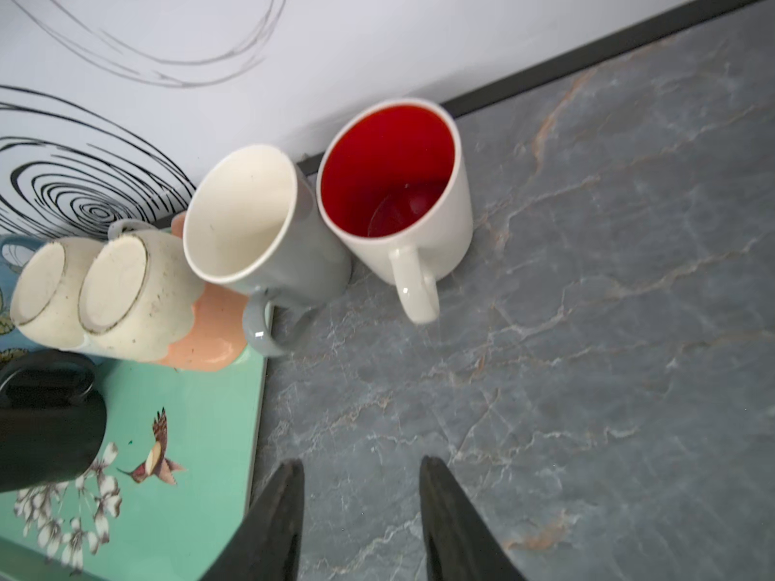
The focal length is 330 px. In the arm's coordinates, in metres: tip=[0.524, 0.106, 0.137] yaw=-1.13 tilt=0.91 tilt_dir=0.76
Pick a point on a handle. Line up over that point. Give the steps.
Handle: pixel (414, 279)
Going straight down, the gripper lands at: (437, 452)
Error right in the image ≈ 0.006 m, after correcting for the viewing angle (in raw pixels, the point is left of the landing spot)
Error up in the image ≈ 0.079 m
Image right, in the arm's axes = (cos(yaw), sin(yaw)) = (cos(-1.13), sin(-1.13)) = (0.427, -0.904)
Image up, in the arm's axes = (-sin(yaw), cos(yaw)) = (0.904, 0.427)
Move = error right × image right + error up × image up = 0.006 × (0.427, -0.904) + 0.079 × (0.904, 0.427) = (0.074, 0.028) m
Goal = tip + move = (0.524, 0.106) + (0.074, 0.028) = (0.598, 0.134) m
Distance to move = √(0.074² + 0.028²) = 0.079 m
Lined up already (within 0.02 m)? 0.079 ≥ 0.02, so no
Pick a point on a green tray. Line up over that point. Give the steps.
Green tray: pixel (172, 529)
Going straight down, the gripper lands at: (437, 452)
Error right in the image ≈ -0.210 m
Error up in the image ≈ -0.058 m
Image right, in the arm's axes = (cos(yaw), sin(yaw)) = (cos(-1.13), sin(-1.13)) = (0.427, -0.904)
Image up, in the arm's axes = (-sin(yaw), cos(yaw)) = (0.904, 0.427)
Move = error right × image right + error up × image up = -0.210 × (0.427, -0.904) + (-0.058) × (0.904, 0.427) = (-0.142, 0.165) m
Goal = tip + move = (0.524, 0.106) + (-0.142, 0.165) = (0.382, 0.271) m
Distance to move = √((-0.142)² + 0.165²) = 0.218 m
Lined up already (within 0.02 m)? 0.218 ≥ 0.02, so no
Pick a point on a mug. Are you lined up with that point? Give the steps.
Mug: pixel (262, 222)
Going straight down, the gripper lands at: (437, 452)
Error right in the image ≈ -0.099 m
Error up in the image ≈ 0.135 m
Image right, in the arm's axes = (cos(yaw), sin(yaw)) = (cos(-1.13), sin(-1.13)) = (0.427, -0.904)
Image up, in the arm's axes = (-sin(yaw), cos(yaw)) = (0.904, 0.427)
Move = error right × image right + error up × image up = -0.099 × (0.427, -0.904) + 0.135 × (0.904, 0.427) = (0.080, 0.147) m
Goal = tip + move = (0.524, 0.106) + (0.080, 0.147) = (0.604, 0.253) m
Distance to move = √(0.080² + 0.147²) = 0.167 m
Lined up (within 0.02 m)? 0.167 ≥ 0.02, so no
